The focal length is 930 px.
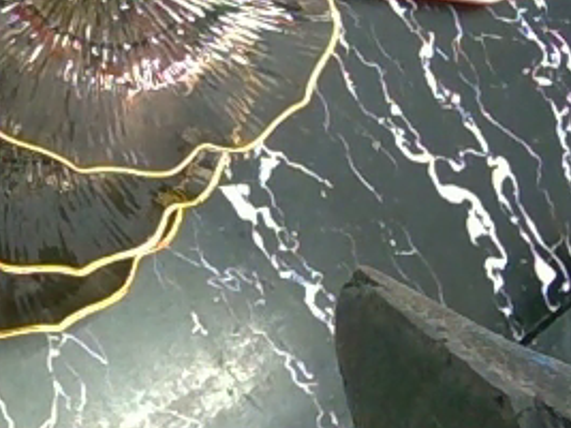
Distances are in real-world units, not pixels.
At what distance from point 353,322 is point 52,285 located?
356mm

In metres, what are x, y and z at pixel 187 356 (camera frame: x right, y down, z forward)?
(-0.060, 0.085, 0.559)

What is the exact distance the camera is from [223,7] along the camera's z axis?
12.60 inches

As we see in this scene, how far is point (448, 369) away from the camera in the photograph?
114 millimetres

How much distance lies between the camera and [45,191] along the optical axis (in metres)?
0.38

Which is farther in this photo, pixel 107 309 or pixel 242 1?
pixel 107 309

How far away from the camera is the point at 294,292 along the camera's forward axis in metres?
0.60

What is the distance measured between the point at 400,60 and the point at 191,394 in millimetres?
283

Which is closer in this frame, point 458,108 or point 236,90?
point 236,90

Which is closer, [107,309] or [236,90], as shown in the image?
[236,90]

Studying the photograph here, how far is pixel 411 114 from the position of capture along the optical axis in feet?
2.22

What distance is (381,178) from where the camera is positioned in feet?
2.14

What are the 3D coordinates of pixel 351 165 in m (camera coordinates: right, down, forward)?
(0.041, -0.033, 0.644)

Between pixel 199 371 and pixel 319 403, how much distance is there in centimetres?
8.2

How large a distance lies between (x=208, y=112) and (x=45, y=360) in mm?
262

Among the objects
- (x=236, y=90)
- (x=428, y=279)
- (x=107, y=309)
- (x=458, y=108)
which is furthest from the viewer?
(x=458, y=108)

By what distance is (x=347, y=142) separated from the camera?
2.116ft

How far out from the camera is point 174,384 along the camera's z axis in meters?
0.55

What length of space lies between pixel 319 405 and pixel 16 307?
213mm

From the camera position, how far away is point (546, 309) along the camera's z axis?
27.58 inches

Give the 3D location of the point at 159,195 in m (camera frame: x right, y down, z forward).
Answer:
(-0.055, -0.008, 0.401)

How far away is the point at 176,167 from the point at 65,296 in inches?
8.35

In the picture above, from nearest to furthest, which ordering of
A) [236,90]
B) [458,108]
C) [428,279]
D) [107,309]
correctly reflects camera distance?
1. [236,90]
2. [107,309]
3. [428,279]
4. [458,108]
